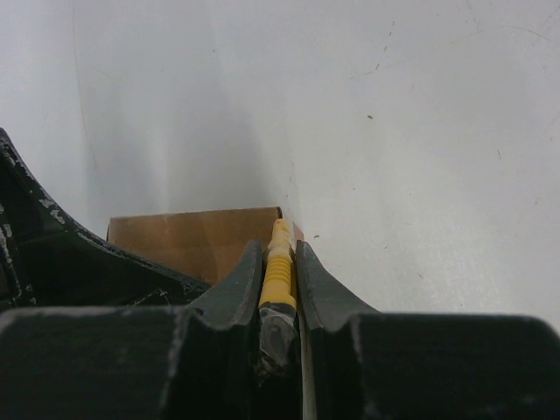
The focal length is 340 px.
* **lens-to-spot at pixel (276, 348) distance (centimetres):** 8.0
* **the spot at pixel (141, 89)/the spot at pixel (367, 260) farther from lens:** spot at pixel (141, 89)
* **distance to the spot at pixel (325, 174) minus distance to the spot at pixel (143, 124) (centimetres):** -4.8
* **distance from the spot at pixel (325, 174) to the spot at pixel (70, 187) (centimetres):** 25.9
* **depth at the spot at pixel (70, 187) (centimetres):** 34.6
